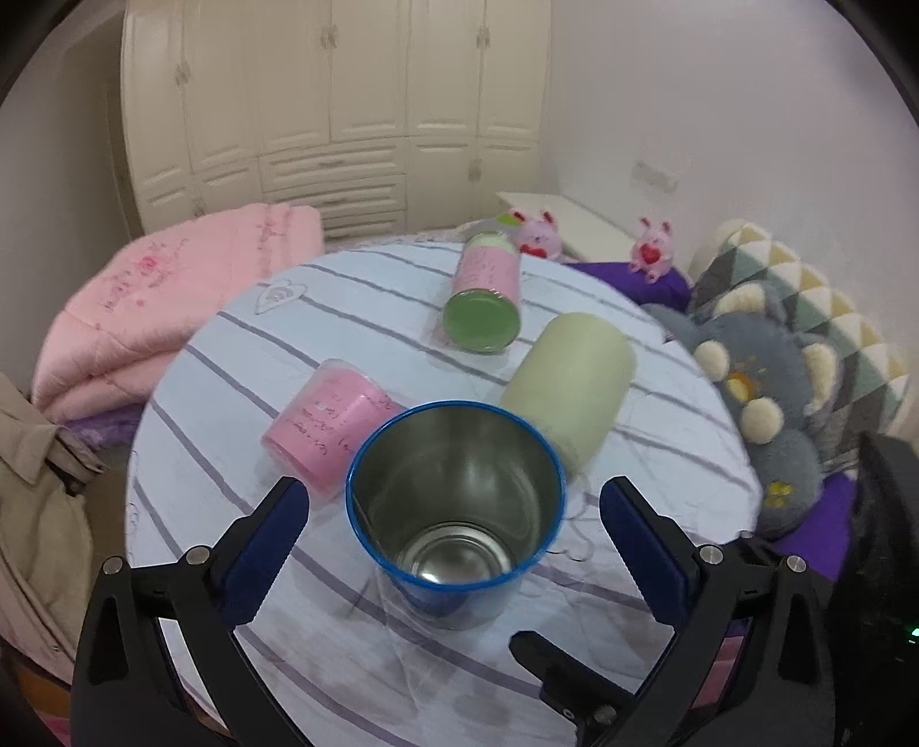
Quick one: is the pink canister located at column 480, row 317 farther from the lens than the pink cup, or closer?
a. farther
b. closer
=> a.
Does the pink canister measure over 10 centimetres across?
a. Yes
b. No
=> b.
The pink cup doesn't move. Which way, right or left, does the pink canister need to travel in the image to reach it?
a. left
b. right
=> a.
